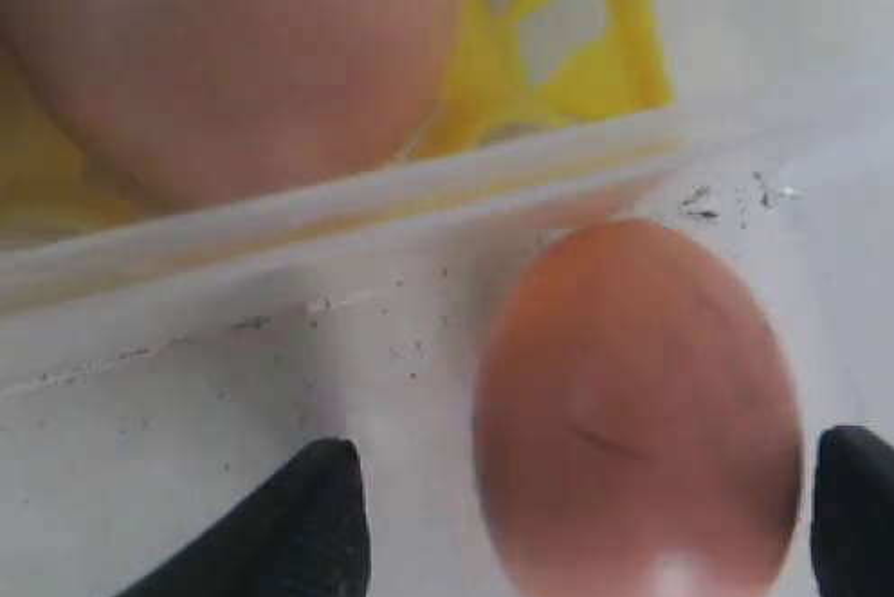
you need to point at the egg - up or down in your camera picture?
Answer:
up
Which way is the egg from the fingertips, left or right, and how far?
Answer:
right by 0.2 in
